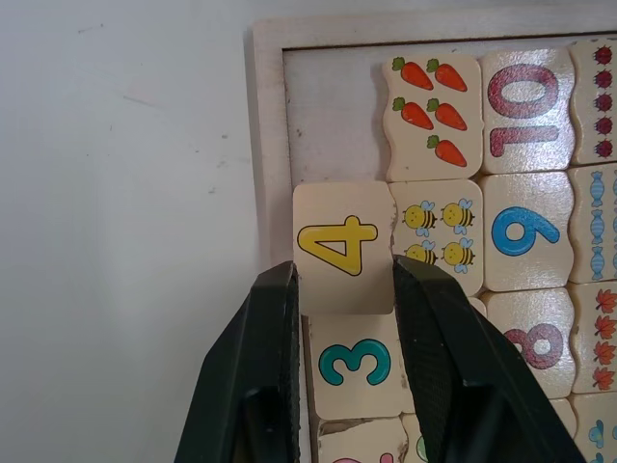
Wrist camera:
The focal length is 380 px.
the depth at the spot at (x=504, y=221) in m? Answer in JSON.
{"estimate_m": 0.114}
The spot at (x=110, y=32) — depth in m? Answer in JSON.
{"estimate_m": 0.109}
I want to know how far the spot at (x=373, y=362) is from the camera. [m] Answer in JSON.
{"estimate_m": 0.114}
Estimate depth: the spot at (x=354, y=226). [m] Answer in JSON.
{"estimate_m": 0.098}
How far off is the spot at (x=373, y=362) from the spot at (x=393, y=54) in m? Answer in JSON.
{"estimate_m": 0.092}
